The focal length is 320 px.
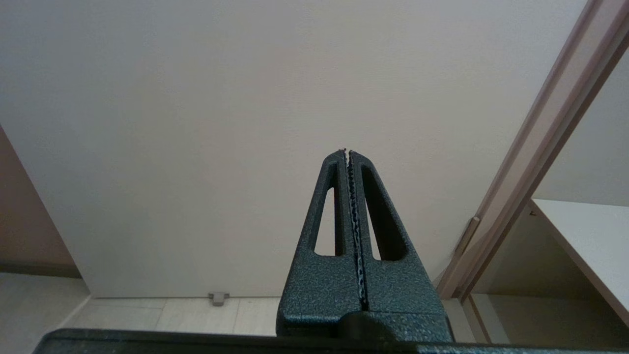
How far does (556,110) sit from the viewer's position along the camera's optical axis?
0.53 m

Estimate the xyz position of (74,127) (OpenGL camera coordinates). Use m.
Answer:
(-0.419, 0.088, -0.537)

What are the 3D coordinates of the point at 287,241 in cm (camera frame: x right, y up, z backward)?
(-6.7, -14.4, -72.2)

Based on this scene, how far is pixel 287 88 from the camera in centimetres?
50.5

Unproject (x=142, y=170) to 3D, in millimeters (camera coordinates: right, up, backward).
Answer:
(-329, 14, -593)

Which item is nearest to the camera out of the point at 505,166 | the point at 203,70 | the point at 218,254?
the point at 203,70

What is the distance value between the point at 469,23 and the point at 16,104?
725 mm

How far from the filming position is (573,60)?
18.94 inches

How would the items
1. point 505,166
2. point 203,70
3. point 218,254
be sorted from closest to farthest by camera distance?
point 203,70
point 505,166
point 218,254

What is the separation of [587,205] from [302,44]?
2.148 feet

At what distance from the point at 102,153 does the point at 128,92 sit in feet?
0.46

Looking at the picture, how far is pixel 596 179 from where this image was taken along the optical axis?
1.997 ft

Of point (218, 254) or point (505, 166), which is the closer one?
point (505, 166)

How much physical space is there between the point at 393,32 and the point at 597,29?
0.30m

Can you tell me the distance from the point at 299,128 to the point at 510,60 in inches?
13.90

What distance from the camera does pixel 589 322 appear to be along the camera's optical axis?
81.6cm

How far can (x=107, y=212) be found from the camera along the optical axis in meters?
0.65

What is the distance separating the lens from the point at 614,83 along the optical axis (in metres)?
0.48

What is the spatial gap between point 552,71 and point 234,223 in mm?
644

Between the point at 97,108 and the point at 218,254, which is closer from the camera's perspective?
the point at 97,108

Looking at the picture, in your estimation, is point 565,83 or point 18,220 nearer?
point 565,83

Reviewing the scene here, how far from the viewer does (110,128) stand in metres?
0.54

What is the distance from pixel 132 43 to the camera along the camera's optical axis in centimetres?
46.0
